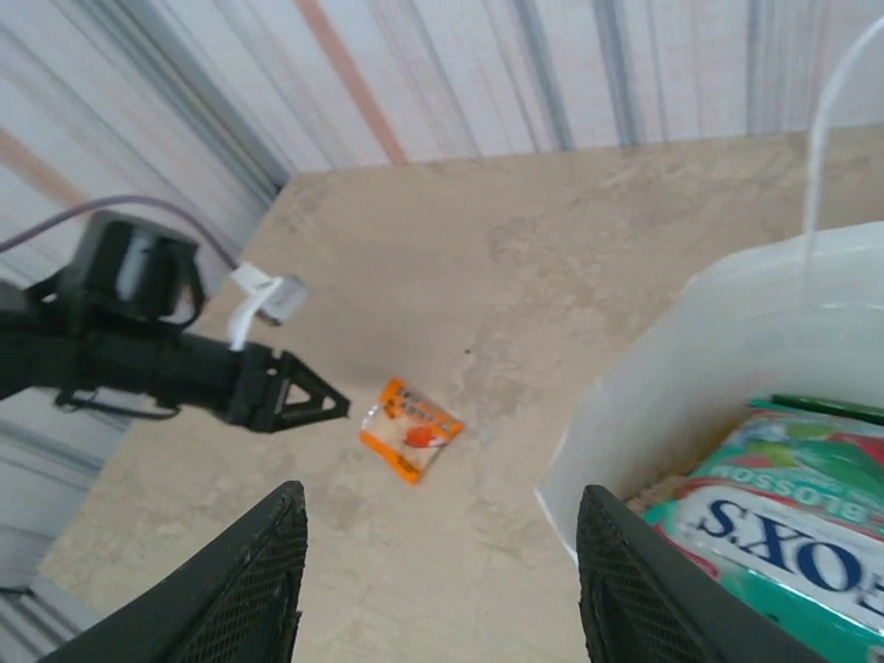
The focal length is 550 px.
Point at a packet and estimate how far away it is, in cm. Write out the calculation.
Location: (406, 428)
Endpoints: (385, 461), (430, 399)
Size in the image = √((430 − 385)² + (461 − 399)²) = 77 px
Physical size ≈ 7.6 cm
Distance = focal length × physical size / size in the image = 550 × 7.6 / 77 = 54.3 cm
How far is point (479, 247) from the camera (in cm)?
67.3
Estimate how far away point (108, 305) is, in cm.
36.4
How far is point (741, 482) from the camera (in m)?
0.25
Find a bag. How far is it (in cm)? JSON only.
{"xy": [783, 318], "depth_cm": 26.7}
